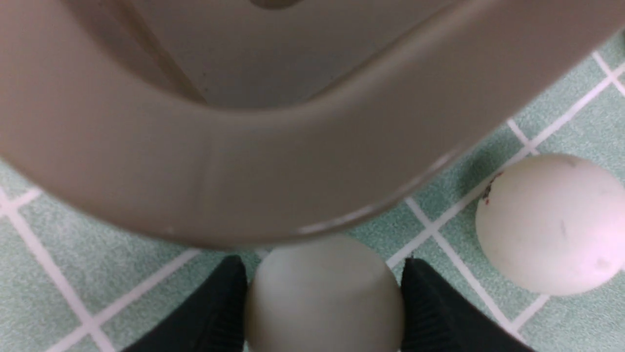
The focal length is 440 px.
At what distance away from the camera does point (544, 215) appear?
0.106 meters

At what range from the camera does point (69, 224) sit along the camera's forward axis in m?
0.117

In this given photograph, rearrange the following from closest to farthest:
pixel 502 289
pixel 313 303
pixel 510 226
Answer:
pixel 313 303 → pixel 510 226 → pixel 502 289

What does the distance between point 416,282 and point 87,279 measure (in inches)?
3.30

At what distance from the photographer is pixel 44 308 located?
112 mm

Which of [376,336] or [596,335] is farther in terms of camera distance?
[596,335]

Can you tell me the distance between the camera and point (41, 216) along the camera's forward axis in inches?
4.58

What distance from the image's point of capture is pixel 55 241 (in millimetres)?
116

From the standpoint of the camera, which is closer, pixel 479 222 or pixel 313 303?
pixel 313 303

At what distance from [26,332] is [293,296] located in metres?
0.071

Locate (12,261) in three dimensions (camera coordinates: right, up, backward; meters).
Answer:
(-0.077, -0.020, -0.113)

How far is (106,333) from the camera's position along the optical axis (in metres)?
0.113

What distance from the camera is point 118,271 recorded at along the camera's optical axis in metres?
0.117

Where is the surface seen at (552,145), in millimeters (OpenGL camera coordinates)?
(80, 12, -148)

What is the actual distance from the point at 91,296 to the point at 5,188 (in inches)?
1.44

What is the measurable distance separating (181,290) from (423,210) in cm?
7.4

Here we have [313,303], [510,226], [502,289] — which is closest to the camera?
[313,303]

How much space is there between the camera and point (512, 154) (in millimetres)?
145

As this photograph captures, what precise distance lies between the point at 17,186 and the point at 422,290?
10.7 centimetres

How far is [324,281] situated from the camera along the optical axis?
0.092 meters

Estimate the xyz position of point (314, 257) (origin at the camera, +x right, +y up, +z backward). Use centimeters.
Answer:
(0.0, -1.7, -9.7)

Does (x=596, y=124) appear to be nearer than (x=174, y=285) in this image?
No
